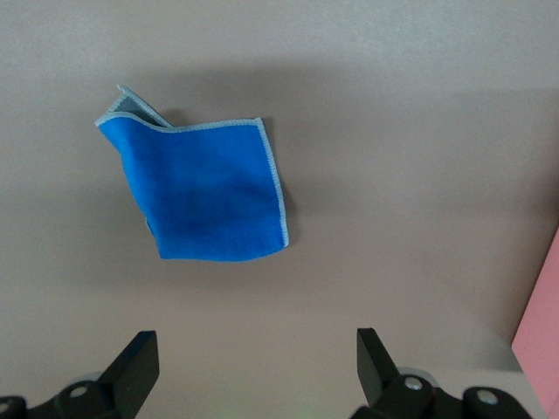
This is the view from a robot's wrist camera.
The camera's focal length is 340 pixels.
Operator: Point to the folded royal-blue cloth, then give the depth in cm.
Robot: 202,191, 34 cm
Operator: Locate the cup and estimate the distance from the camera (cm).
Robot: I don't see the cup anywhere in the frame.
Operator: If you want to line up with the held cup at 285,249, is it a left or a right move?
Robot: I can't spot any held cup.
